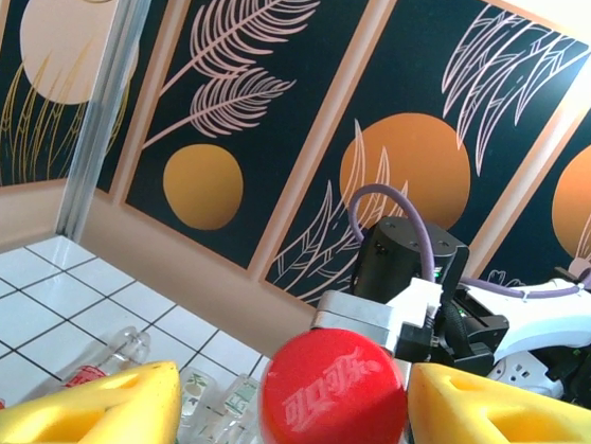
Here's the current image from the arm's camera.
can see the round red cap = Yes.
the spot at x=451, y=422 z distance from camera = 0.071 m.
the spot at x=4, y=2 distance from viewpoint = 0.587 m.
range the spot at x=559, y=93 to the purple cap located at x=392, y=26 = Not in this picture.
